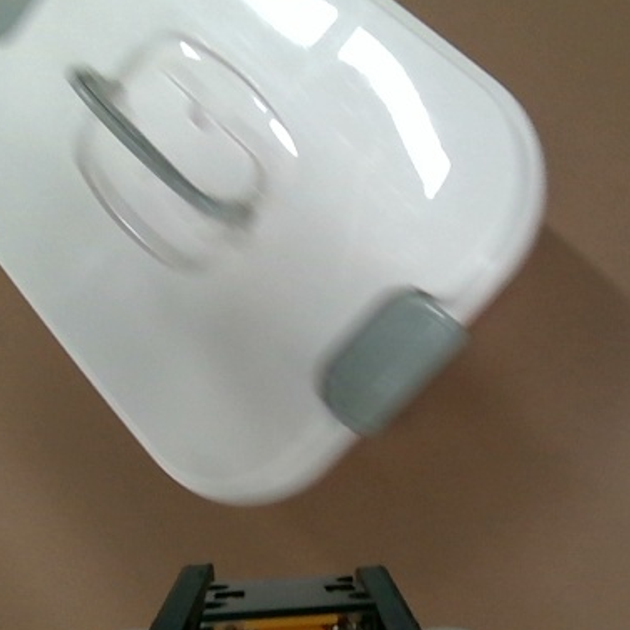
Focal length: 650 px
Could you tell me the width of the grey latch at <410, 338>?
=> 3.8 centimetres
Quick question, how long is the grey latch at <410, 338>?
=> 6.5 centimetres
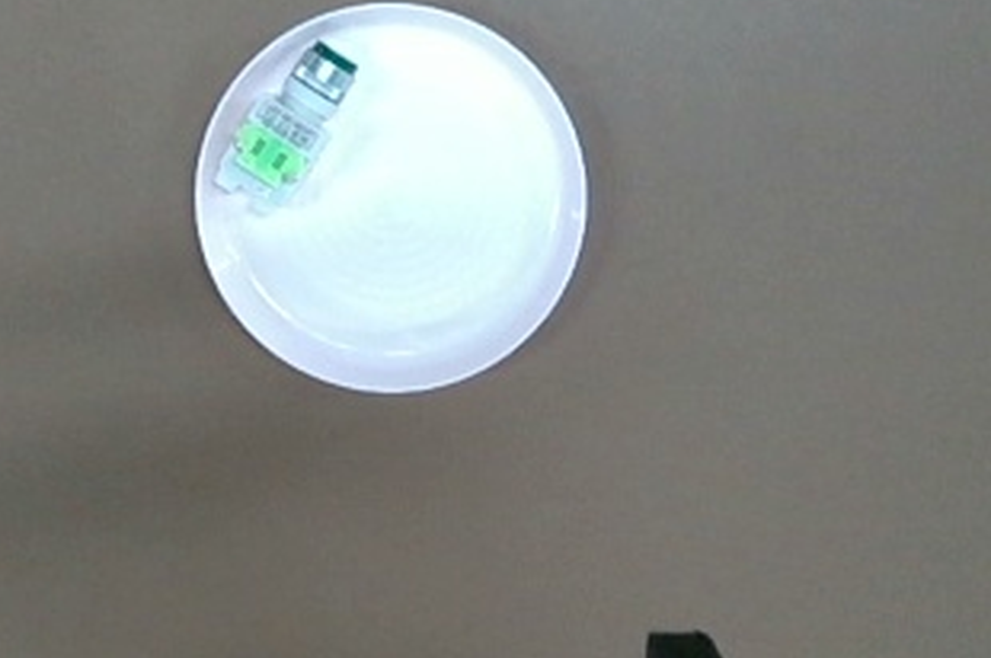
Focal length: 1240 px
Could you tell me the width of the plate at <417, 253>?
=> 18.5 centimetres
